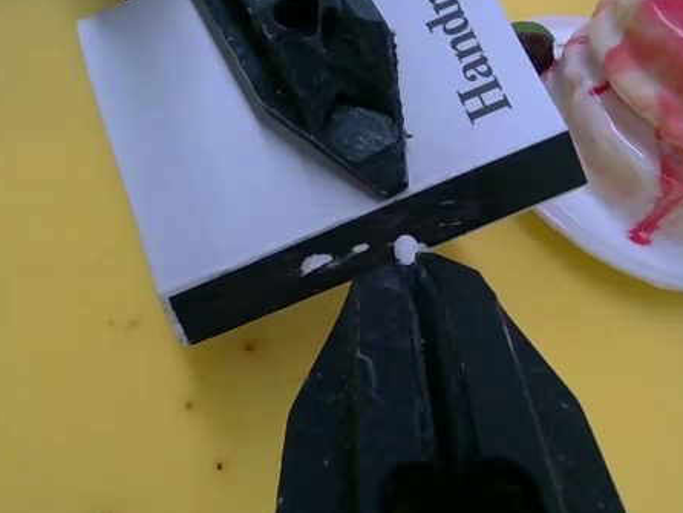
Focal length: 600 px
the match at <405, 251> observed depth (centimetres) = 10.6
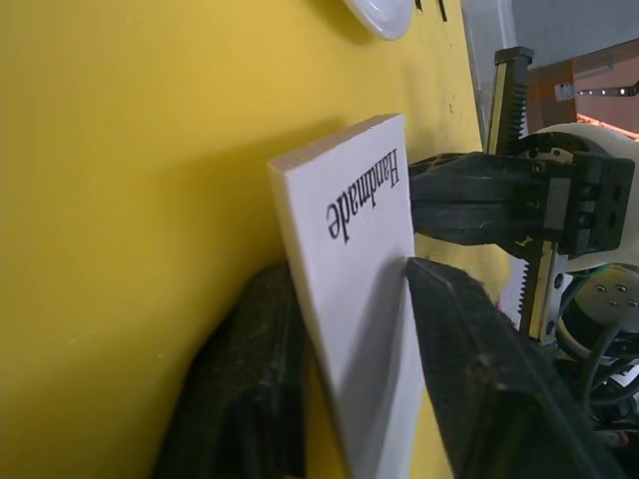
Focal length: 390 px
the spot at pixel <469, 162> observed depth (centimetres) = 12.9
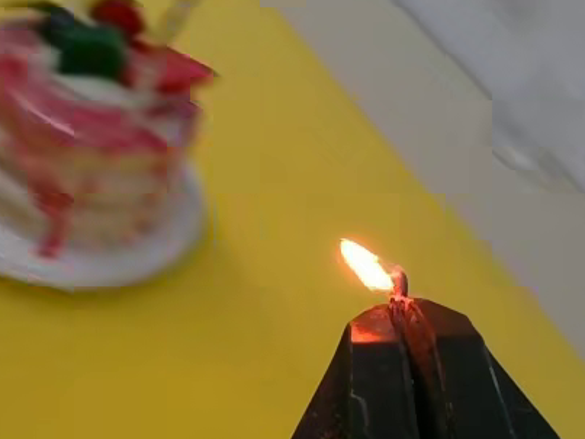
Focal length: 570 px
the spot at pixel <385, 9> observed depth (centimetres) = 68.5
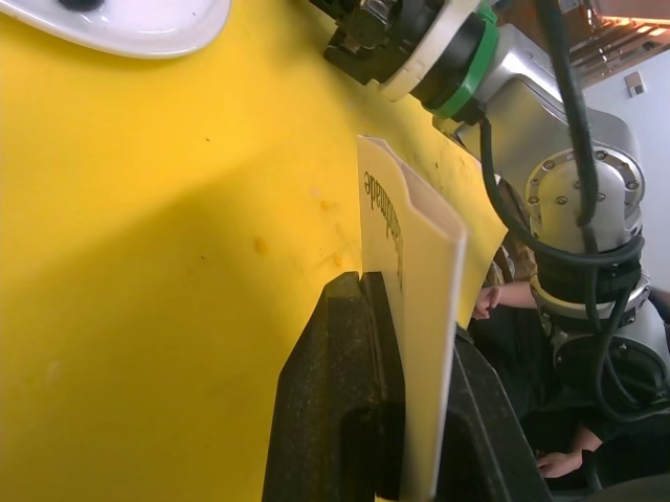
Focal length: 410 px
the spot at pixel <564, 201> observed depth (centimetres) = 20.5
